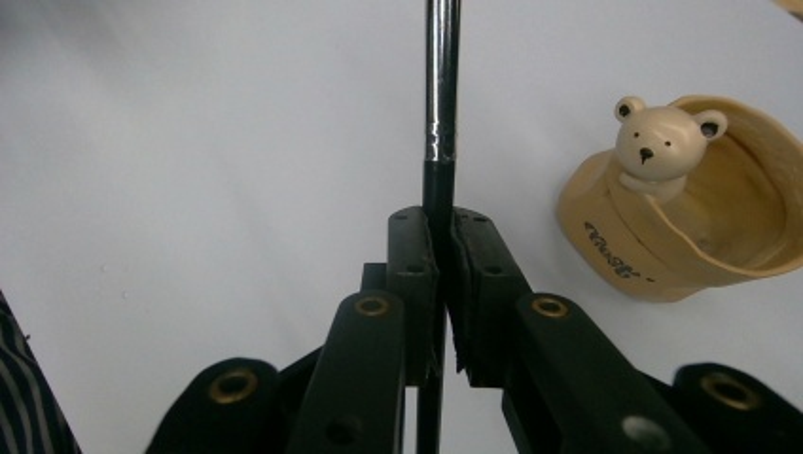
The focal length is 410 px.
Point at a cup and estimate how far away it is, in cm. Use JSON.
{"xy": [661, 246], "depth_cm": 16.2}
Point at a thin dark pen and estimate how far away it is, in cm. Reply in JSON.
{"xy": [440, 86], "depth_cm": 8.6}
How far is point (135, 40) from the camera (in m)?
0.284
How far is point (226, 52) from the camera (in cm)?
27.9
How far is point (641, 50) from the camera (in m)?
0.268
